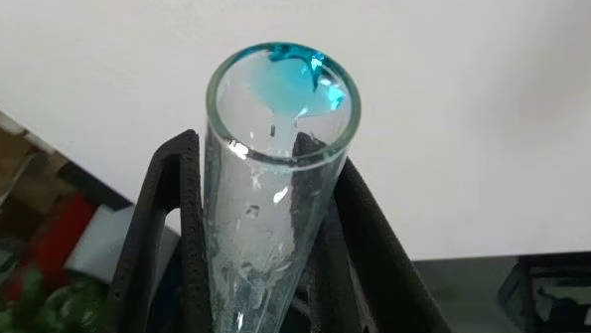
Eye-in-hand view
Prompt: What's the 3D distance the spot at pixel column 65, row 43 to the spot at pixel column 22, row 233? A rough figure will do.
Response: 115 inches

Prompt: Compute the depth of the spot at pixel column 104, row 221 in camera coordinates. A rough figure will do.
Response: 106 inches

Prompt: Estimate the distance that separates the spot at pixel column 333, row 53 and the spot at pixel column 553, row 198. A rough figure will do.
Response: 4 inches

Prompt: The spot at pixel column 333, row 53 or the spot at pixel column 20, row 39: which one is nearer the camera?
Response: the spot at pixel column 333, row 53

